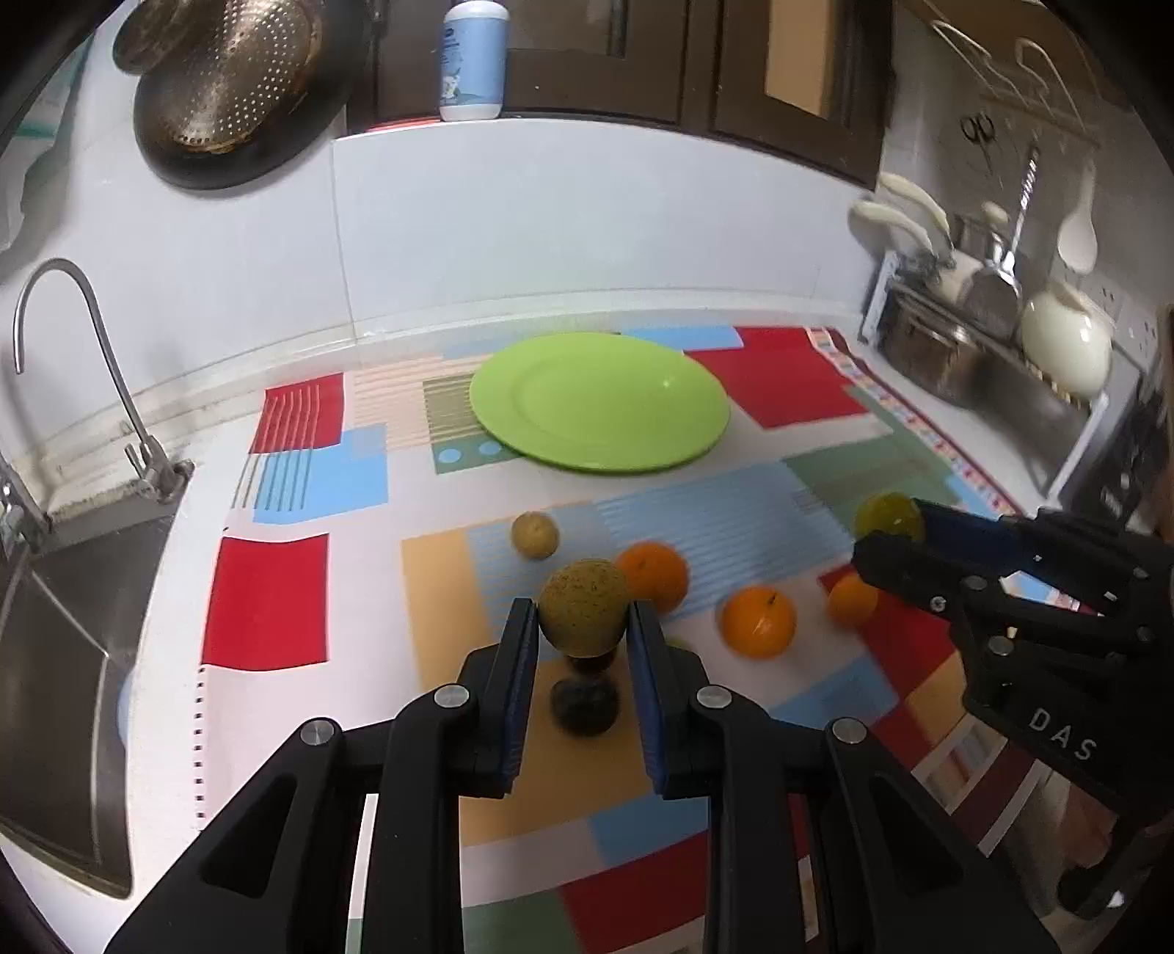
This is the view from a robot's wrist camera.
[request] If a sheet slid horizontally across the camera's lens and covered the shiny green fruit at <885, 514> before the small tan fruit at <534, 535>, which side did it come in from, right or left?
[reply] right
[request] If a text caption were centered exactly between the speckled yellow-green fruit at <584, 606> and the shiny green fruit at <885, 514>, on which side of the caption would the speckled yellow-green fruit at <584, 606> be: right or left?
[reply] left
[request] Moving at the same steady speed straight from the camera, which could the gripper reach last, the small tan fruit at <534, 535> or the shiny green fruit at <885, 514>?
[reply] the small tan fruit
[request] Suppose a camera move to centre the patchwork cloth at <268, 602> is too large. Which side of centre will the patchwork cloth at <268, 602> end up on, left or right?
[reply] right
